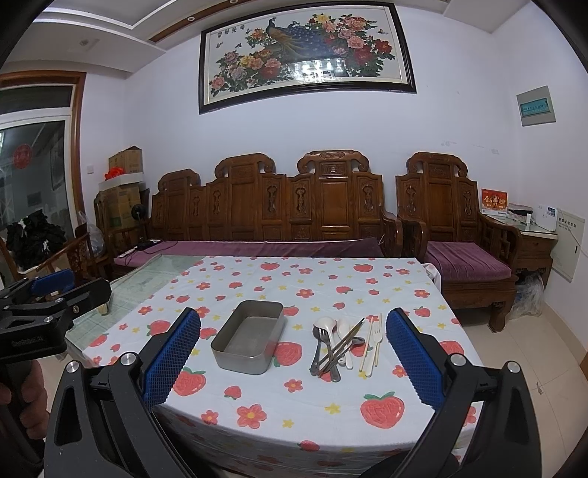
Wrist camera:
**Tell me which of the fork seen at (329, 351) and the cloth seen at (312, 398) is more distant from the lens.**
The fork

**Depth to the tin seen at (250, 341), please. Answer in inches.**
About 20.1 in

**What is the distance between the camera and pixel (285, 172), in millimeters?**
About 1714 mm

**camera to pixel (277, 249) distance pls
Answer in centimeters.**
About 150.3 cm

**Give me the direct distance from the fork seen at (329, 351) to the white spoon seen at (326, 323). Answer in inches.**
About 3.2 in

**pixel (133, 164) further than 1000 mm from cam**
Yes

